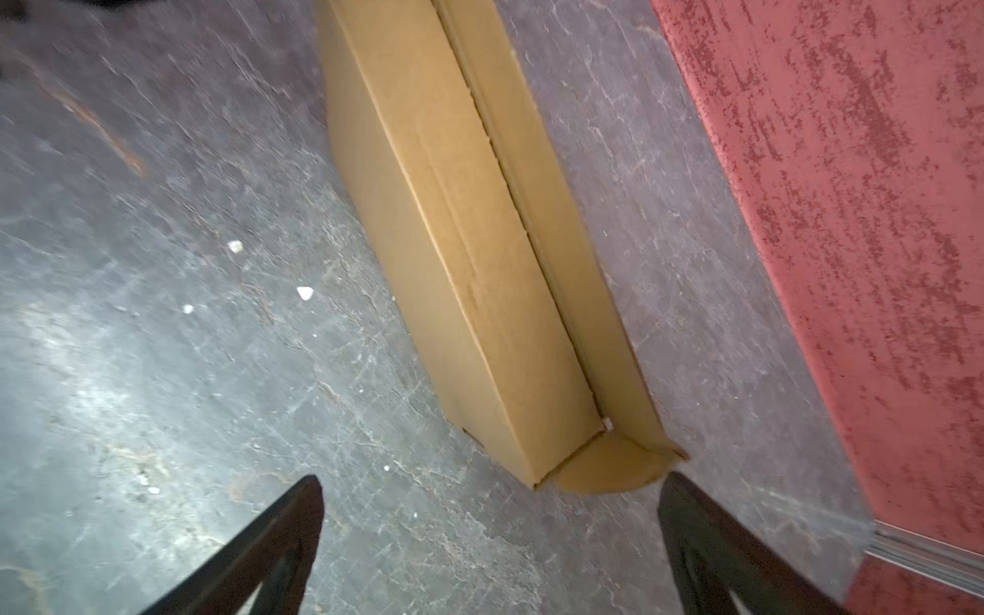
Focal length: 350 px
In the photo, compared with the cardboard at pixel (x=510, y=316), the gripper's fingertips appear lower.
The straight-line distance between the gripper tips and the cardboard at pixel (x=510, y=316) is 5.9 cm.
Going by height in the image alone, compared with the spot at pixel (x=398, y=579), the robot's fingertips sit higher.
